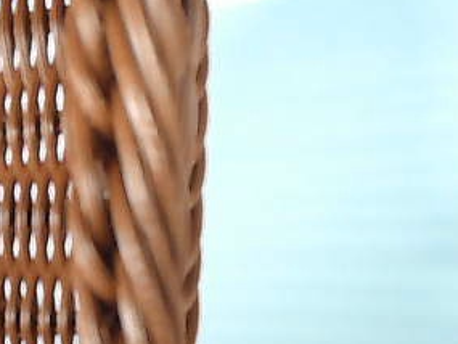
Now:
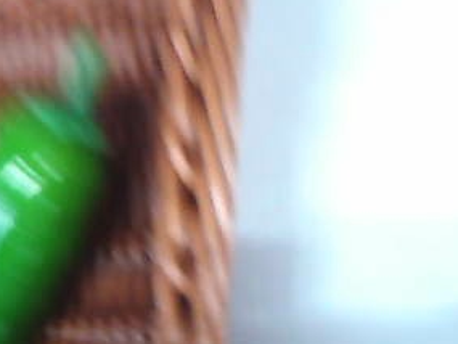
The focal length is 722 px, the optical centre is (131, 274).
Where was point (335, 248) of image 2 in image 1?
out of view
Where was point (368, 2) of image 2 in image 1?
[422, 239]
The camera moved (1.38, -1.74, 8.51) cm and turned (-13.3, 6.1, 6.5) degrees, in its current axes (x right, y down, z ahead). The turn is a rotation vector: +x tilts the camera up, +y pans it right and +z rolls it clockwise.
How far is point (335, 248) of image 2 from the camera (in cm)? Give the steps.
In image 1: out of view, so can't triangulate
Estimated depth ≈ 19.4 cm
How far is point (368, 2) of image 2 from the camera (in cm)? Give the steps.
In image 1: (422, 239)
Lens distortion: small
Without the rotation = (422, 239) rotated by (13.3, -6.1, -6.5) degrees = (331, 41)
Parallax in y = 41 − 2 = 39 px
Pixels from centre = 41 − 274 = -233 px
Depth = (focal length × move down − pixels from centre × move ahead) ÷ parallax = (722 × (-1.74) − (-233) × 8.51) ÷ 39 = (-1256.28 − (-1982.83)) ÷ 39 = 726.55 ÷ 39 = 18.6 cm
